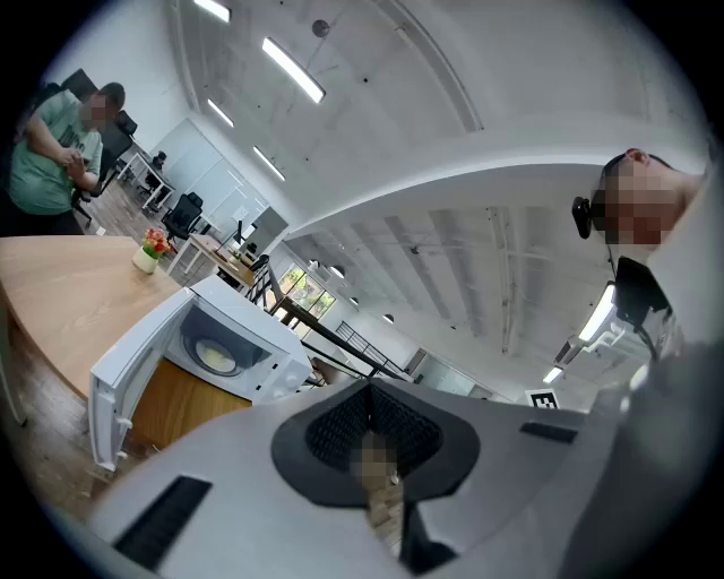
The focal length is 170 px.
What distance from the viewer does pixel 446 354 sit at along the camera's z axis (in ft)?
18.217

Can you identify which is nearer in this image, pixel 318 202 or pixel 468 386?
pixel 318 202

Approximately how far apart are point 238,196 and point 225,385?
5.642 metres

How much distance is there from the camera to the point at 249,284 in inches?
78.42

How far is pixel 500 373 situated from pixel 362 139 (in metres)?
7.431

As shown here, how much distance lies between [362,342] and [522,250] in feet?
19.995

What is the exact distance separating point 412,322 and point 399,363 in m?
1.607

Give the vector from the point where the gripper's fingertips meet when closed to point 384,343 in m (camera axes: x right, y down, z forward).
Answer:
(0.772, 1.966, 6.469)

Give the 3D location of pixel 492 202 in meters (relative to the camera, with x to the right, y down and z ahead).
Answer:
(0.687, -0.480, 0.729)

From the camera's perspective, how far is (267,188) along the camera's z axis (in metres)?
4.439

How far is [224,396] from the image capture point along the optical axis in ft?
1.371

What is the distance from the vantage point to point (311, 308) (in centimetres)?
703.5

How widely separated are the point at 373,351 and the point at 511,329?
4784mm

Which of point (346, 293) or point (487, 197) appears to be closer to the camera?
point (487, 197)

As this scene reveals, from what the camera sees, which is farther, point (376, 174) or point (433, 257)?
point (433, 257)

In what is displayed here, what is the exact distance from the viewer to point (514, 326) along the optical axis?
324.8 centimetres

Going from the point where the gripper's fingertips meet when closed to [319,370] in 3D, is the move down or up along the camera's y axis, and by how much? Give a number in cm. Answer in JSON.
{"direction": "down", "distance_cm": 62.9}

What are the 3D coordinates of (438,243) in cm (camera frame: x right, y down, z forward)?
(148.7, -97.9, 321.3)

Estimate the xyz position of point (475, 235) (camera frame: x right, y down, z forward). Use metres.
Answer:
(1.824, -0.929, 2.443)

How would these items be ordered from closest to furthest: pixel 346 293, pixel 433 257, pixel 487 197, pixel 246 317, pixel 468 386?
pixel 246 317, pixel 487 197, pixel 433 257, pixel 468 386, pixel 346 293

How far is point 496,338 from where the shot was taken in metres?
4.284

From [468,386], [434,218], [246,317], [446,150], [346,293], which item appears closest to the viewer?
[246,317]

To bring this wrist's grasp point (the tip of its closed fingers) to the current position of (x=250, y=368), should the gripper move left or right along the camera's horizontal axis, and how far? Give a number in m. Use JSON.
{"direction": "left", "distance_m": 0.432}

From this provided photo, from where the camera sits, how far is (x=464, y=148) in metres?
1.520

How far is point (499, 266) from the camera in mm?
2442

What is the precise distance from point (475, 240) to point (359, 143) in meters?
2.615

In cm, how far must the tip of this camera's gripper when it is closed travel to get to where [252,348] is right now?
73.1
